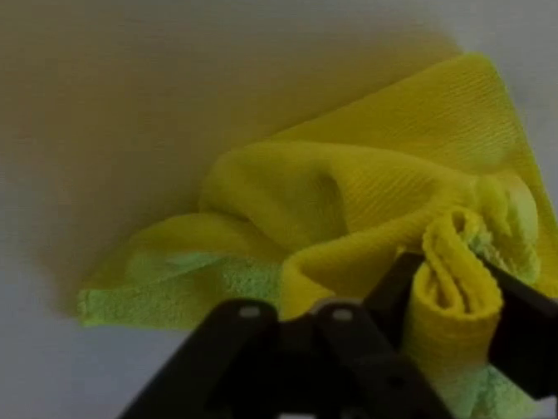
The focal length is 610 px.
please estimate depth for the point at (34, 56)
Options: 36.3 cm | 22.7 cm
22.7 cm
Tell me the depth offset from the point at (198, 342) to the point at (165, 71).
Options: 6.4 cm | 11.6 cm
11.6 cm
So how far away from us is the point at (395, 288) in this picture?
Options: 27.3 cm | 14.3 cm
14.3 cm
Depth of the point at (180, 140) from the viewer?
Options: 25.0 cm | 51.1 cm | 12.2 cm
25.0 cm
